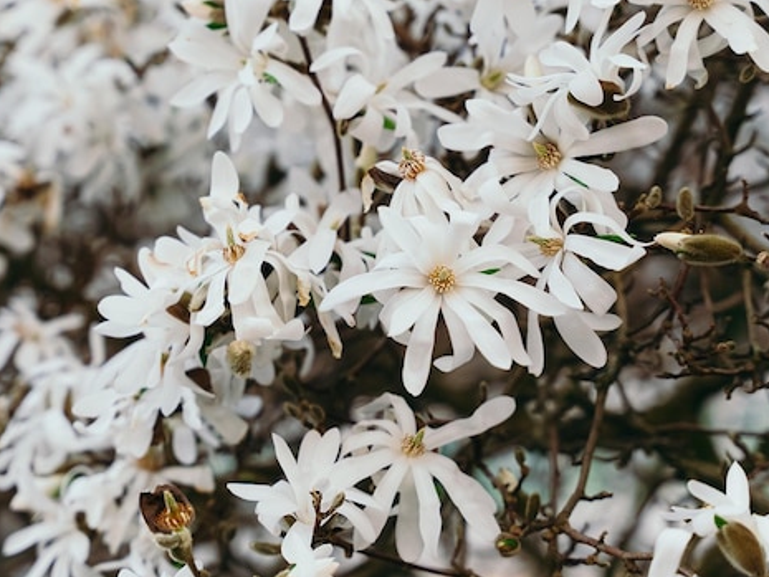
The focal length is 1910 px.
The distance between the lens and the star magnolia blossom seen at (447, 293) is 0.722 m.
The physical length of the dried bud casing seen at (702, 248) comes to roughly 0.033 m.
The true width of the star magnolia blossom seen at (447, 293) is 0.082 m.
To fit around the dried bud casing seen at (702, 248), the fingers should spread 0.011 m.
From the viewpoint of this photo, the blurred white flower seen at (240, 65) is 0.828 m away.
